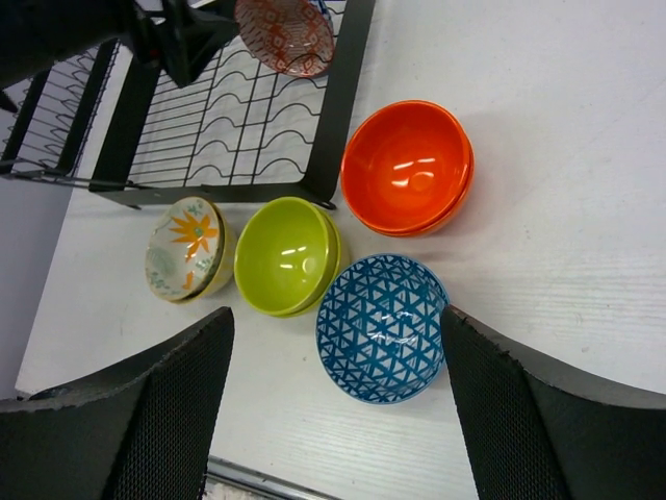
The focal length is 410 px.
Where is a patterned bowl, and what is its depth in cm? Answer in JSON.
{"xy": [183, 254], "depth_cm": 50.6}
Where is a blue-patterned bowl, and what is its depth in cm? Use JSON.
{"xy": [380, 349], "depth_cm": 35.7}
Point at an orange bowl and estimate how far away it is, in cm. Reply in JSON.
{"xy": [408, 156], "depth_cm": 36.7}
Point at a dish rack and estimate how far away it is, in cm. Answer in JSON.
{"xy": [251, 134], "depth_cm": 51.9}
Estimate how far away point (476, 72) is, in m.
0.400
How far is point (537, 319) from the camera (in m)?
0.317
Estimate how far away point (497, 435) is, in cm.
9.5
